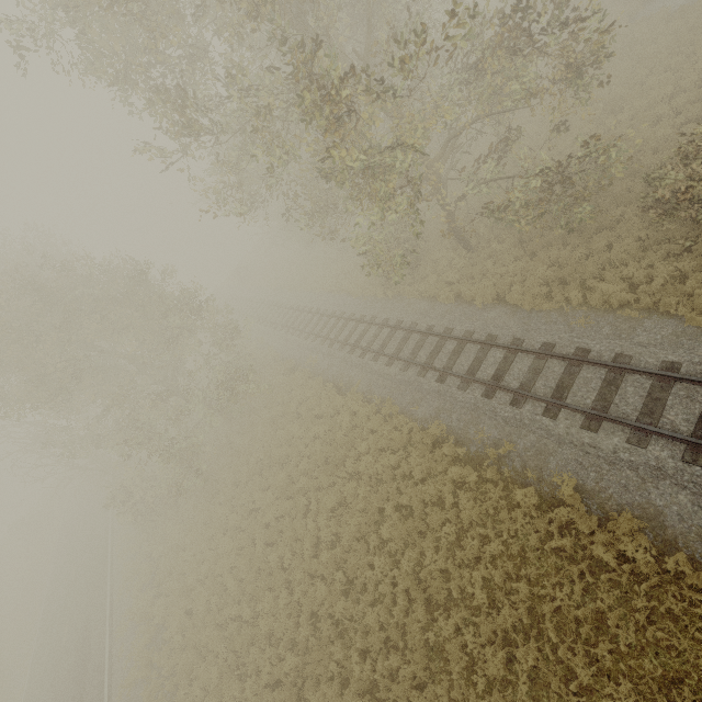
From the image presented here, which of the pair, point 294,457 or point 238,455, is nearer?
point 294,457

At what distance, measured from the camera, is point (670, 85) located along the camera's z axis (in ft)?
50.4

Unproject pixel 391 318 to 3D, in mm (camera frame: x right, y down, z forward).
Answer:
(2064, -1668, 18094)

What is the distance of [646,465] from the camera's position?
8.24 meters

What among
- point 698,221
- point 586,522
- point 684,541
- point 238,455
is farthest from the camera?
point 238,455

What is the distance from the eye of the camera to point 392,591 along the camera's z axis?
11.0 m

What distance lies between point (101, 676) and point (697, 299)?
94.0 feet

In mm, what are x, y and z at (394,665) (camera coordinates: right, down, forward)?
(1178, 8547, 9547)

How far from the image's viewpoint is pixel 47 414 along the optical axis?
18.7 m

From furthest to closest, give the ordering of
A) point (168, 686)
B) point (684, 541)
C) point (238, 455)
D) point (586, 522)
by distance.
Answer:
point (238, 455) → point (168, 686) → point (586, 522) → point (684, 541)

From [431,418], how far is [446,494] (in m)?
2.89

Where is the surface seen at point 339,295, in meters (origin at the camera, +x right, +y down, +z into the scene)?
(-0.78, -3.76, 23.80)

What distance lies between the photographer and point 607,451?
8898 mm

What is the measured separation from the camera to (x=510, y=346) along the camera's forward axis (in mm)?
12211

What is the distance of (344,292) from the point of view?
24.0 m

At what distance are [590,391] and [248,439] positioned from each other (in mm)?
17469

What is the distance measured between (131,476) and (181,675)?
464 inches

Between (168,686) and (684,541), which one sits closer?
(684,541)

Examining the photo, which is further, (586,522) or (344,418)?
(344,418)

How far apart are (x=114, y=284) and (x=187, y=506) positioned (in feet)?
43.8

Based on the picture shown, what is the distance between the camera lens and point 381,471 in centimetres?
1352

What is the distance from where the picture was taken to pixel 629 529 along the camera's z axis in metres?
7.86
